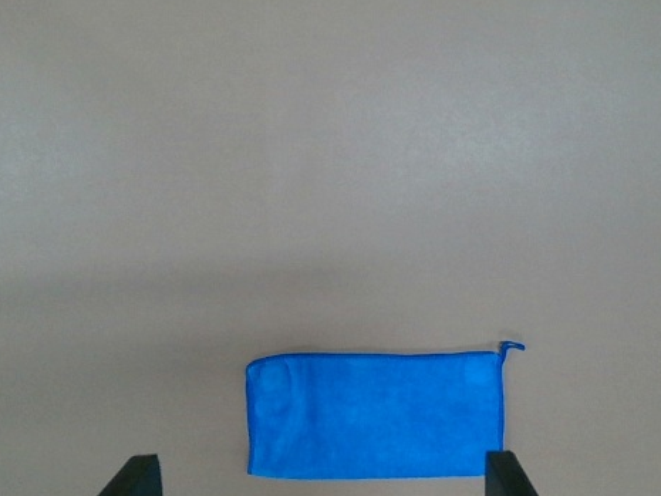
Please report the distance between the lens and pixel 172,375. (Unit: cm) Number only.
65.5
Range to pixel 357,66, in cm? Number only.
59.6
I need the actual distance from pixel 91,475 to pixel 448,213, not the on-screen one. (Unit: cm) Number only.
53.3
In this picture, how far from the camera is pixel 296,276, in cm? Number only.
62.8
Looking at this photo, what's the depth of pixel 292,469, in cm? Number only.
65.1
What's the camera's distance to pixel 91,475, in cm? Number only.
67.8
